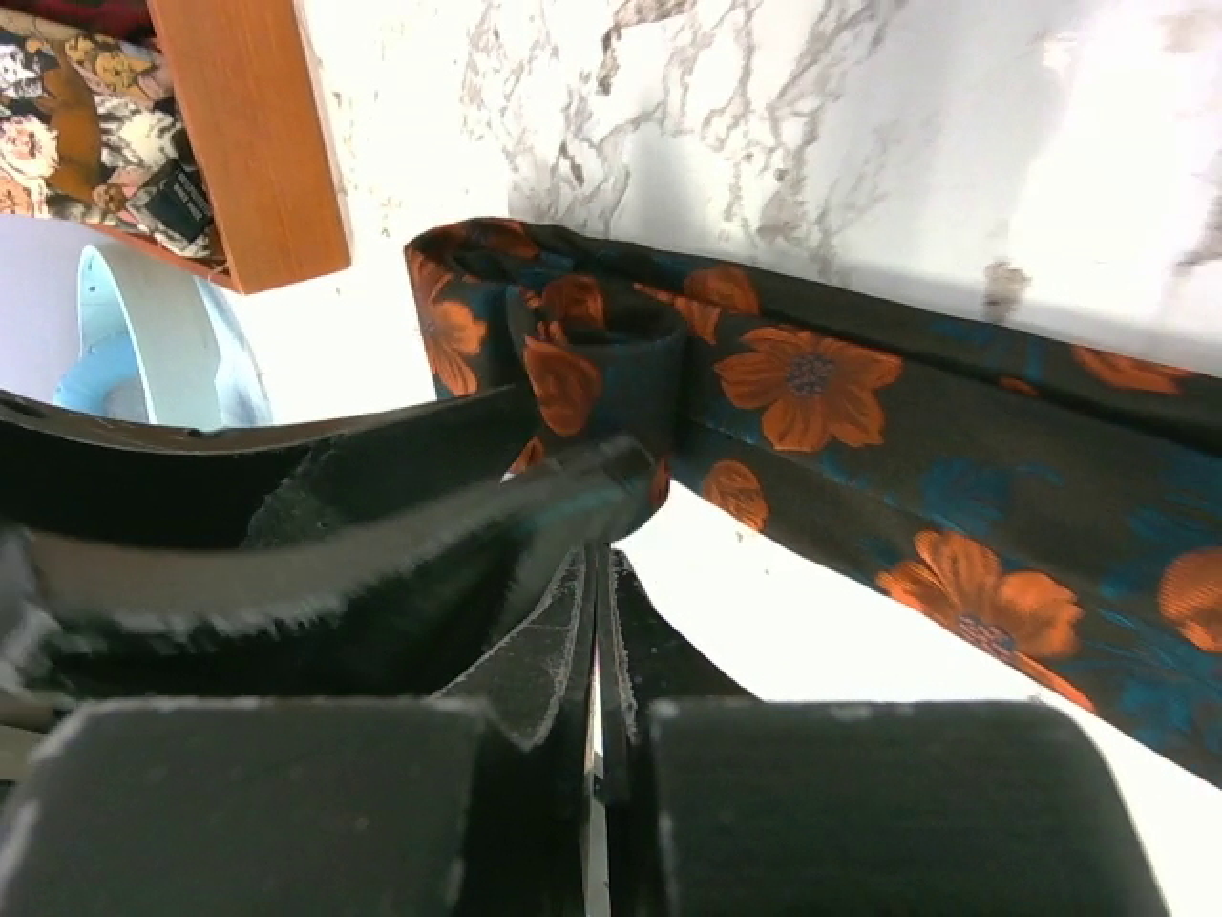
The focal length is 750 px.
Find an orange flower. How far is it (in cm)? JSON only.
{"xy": [812, 381], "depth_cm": 16.9}
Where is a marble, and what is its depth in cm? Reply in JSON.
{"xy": [957, 157], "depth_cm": 13.8}
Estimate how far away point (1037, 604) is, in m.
0.153
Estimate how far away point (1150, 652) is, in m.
0.138
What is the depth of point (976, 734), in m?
0.033
